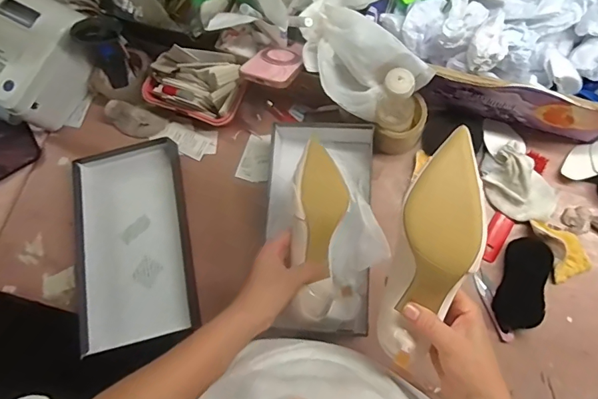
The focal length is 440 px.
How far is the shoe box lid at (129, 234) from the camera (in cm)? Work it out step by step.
Opposite edges: (116, 149), (141, 342)
True size ≈ 30.4 cm
Size in the image = √((141 − 116)² + (342 − 149)²) = 195 px
Distance from the camera = focal length × true size / size in the image = 440 × 30.4 / 195 = 68.6 cm
